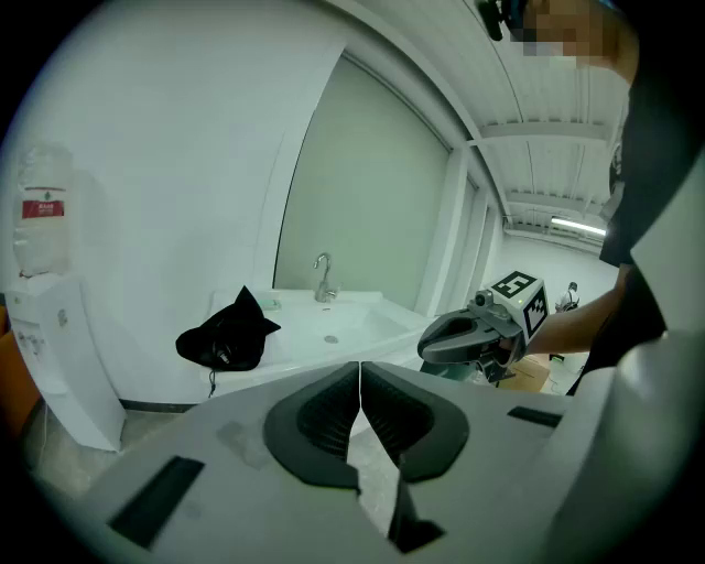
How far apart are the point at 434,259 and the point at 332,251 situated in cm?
120.2

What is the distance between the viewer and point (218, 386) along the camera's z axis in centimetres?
24.2

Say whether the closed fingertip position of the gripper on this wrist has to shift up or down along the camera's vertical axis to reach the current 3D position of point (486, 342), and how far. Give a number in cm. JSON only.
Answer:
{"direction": "down", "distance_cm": 2.2}

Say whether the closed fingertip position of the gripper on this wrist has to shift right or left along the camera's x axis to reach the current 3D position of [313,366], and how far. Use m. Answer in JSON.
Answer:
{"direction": "left", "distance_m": 0.107}

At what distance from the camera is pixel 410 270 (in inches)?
61.87

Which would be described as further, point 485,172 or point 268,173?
point 485,172

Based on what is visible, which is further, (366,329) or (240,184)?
(366,329)

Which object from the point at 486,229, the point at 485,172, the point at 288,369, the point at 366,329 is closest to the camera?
the point at 288,369

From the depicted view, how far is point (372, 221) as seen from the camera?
115.8 cm

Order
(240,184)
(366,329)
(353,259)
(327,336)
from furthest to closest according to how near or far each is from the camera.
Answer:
(353,259)
(366,329)
(327,336)
(240,184)

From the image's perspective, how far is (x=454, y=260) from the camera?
6.843ft

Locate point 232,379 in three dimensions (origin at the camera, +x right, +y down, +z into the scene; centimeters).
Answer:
(-24.6, 20.2, 26.6)

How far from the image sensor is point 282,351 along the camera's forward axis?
424 millimetres

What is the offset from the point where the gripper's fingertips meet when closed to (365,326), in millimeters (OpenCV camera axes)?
(58, 217, 847)

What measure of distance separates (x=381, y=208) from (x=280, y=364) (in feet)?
3.829

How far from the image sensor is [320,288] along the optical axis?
846 mm

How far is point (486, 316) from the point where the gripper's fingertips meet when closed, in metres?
0.202

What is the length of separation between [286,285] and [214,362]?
0.686 metres

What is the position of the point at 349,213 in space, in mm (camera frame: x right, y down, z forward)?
(-28, -439, 1033)

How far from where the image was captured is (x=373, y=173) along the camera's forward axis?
3.454 ft

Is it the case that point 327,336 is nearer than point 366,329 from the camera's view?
Yes

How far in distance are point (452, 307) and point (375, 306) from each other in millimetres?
1882

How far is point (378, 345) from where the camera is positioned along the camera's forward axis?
20.60 inches

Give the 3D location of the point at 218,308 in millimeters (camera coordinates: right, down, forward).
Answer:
(-502, 105, 514)

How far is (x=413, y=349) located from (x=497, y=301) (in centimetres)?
54.2

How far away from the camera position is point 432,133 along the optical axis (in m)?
1.301

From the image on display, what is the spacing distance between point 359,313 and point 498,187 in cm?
303.8
